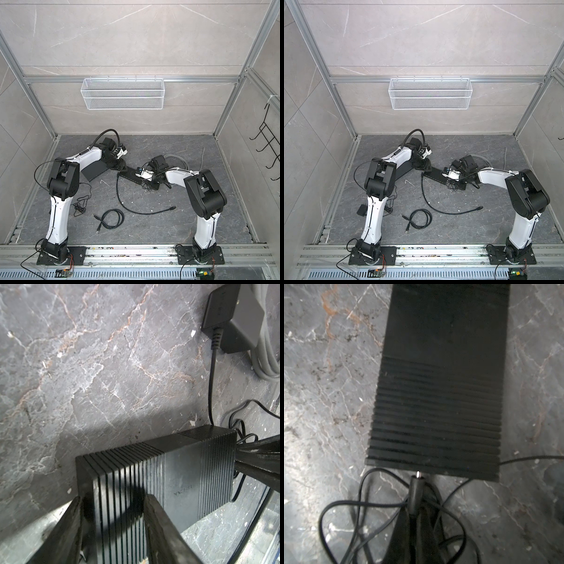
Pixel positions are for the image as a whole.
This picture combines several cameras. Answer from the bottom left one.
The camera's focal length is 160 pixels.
The depth of the switch near (177, 475) is 12 cm.
The segment joining the switch near (177, 475) and the tabletop near (12, 393) has a length of 11 cm.
Taking depth into account, point (81, 343) and point (160, 498) are 10 cm apart.
The picture puts the tabletop near (12, 393) at a depth of 7 cm.
